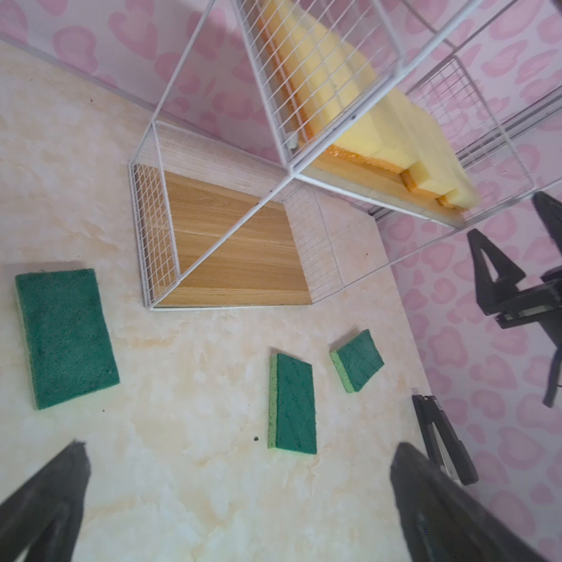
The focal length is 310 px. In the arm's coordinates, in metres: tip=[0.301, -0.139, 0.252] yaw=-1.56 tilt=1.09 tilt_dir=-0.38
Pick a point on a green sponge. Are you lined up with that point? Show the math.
Green sponge: pixel (69, 344)
Spot straight below the gripper: (60, 466)
Error right in the picture: about -0.019 m, ignoring height (the point only appears right of the landing spot because of the viewpoint)
Error up in the picture: about 0.093 m
Picture right, in the arm's axes = (cos(yaw), sin(yaw)) = (cos(-1.56), sin(-1.56)) = (0.011, -1.000)
Picture up, in the arm's axes = (-sin(yaw), cos(yaw)) = (1.000, 0.011)
Move = error right * picture right + error up * picture up = -0.019 * (0.011, -1.000) + 0.093 * (1.000, 0.011) = (0.093, 0.020) m
Goal = tip + move = (0.301, -0.139) + (0.093, 0.020) = (0.394, -0.119) m
Distance to move = sqrt(0.093^2 + 0.020^2) = 0.095 m
Lined up (within 0.02 m)? 0.095 >= 0.02, so no
